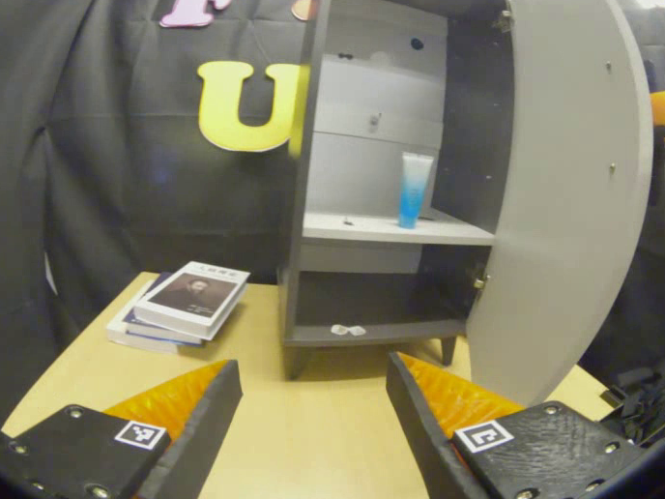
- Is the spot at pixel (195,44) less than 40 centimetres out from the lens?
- No
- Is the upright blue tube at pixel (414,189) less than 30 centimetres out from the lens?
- No
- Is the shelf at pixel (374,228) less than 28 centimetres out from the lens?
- No
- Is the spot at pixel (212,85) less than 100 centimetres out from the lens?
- Yes
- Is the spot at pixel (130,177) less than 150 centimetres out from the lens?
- Yes
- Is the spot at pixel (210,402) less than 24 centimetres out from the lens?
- Yes
